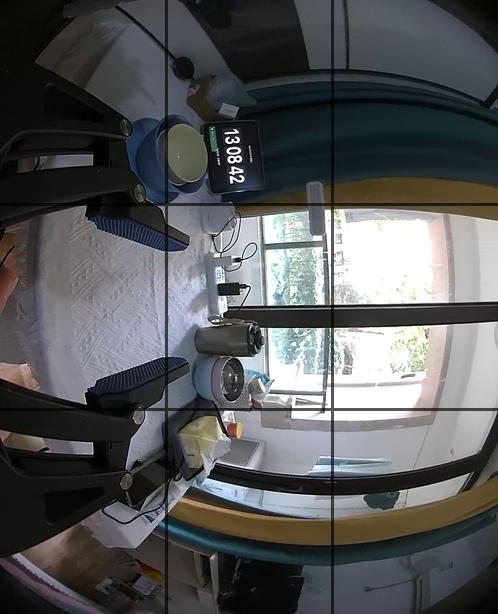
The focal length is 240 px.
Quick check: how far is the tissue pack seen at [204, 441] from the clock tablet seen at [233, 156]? 0.789 m
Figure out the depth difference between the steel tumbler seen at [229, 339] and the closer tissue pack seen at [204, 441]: 0.121 m
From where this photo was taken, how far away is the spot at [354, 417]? 2.088 m
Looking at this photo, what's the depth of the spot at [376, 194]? 0.560 m
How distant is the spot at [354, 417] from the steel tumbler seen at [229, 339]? 2.204 m
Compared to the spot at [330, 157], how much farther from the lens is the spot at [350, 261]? 1.163 m
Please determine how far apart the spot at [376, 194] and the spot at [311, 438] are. 2.444 m
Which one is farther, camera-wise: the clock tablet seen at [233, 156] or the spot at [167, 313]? the clock tablet seen at [233, 156]
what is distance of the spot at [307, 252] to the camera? 2.174 m
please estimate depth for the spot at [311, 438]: 2.203 m
